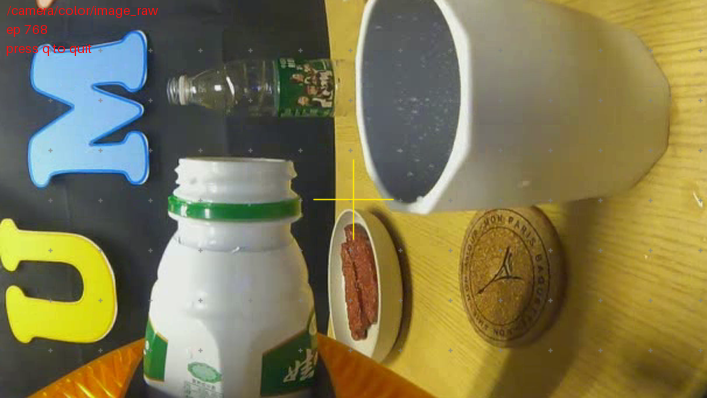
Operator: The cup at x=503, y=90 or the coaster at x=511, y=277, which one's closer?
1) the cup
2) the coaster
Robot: 1)
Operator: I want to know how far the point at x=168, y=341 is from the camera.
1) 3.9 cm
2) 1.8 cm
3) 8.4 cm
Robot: 3)
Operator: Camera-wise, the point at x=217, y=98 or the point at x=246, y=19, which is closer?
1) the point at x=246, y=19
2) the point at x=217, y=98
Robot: 2)
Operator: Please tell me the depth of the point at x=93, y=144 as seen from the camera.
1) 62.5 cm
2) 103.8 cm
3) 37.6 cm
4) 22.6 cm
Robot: 1)
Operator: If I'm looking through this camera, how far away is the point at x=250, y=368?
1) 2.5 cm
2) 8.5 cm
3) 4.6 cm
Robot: 2)
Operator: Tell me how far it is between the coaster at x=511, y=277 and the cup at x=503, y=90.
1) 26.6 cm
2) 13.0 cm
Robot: 2)
